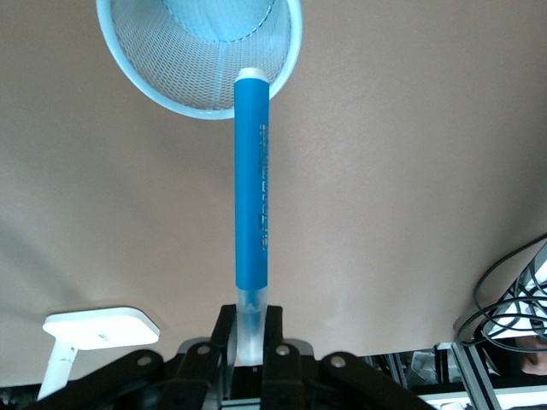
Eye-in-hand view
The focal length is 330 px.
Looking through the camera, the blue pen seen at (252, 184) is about 140 mm away.
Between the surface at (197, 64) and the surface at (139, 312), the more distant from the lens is the surface at (139, 312).
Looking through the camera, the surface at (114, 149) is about 309 mm away.
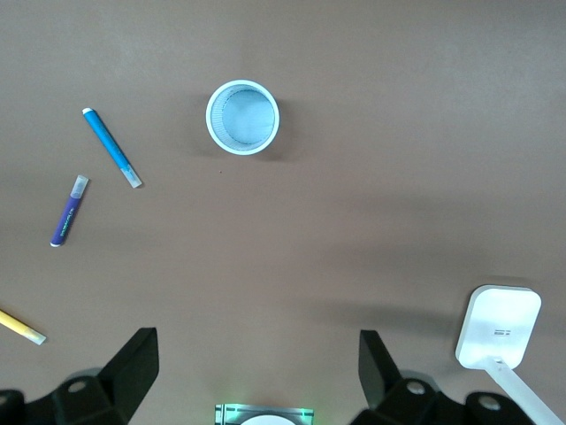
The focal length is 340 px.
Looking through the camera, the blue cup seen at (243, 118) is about 512 mm away.
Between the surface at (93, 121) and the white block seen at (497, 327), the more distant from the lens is the white block seen at (497, 327).
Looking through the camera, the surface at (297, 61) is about 494 mm away.
